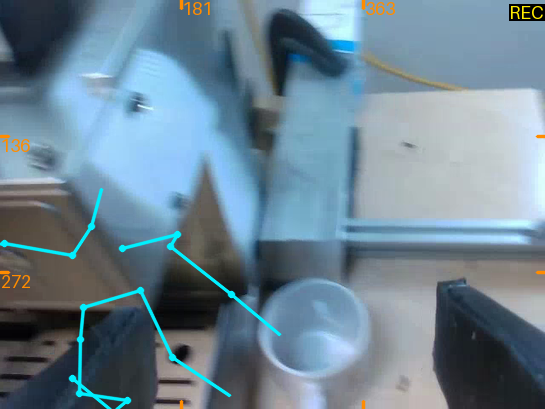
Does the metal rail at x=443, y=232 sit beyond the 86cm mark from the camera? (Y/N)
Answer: N
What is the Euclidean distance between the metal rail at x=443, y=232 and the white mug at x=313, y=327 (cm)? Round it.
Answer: 16cm
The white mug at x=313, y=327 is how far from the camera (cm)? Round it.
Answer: 44cm
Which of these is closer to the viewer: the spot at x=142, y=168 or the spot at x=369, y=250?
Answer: the spot at x=142, y=168
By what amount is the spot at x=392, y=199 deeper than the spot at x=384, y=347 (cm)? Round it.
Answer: 10cm
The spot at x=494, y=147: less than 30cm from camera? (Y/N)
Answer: N
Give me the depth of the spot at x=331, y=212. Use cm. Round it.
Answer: 47cm
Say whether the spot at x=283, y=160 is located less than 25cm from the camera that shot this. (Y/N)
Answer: N
